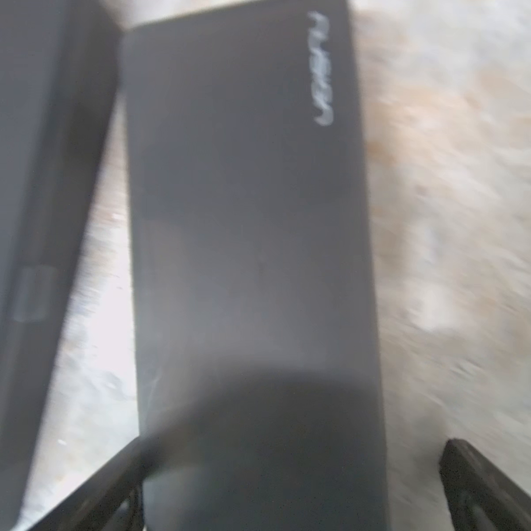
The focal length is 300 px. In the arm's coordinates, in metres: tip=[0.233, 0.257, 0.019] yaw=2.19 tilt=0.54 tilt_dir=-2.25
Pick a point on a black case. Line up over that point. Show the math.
Black case: at (2, 72)
Going straight down, the gripper lands at: (308, 429)
Gap right in the image ≈ -0.102 m
Gap up in the image ≈ 0.114 m
Image right, in the arm's axes = (cos(yaw), sin(yaw)) = (cos(2.19), sin(2.19)) = (-0.580, 0.814)
Image up, in the arm's axes = (-sin(yaw), cos(yaw)) = (-0.814, -0.580)
Move = gap right * image right + gap up * image up = -0.102 * (-0.580, 0.814) + 0.114 * (-0.814, -0.580) = (-0.034, -0.149) m
Target = tip + move = (0.233, 0.257) + (-0.034, -0.149) = (0.199, 0.108) m
Distance to move = sqrt((-0.034)^2 + (-0.149)^2) = 0.153 m
Lined up before the move (within 0.02 m)? 0.153 >= 0.02, so no
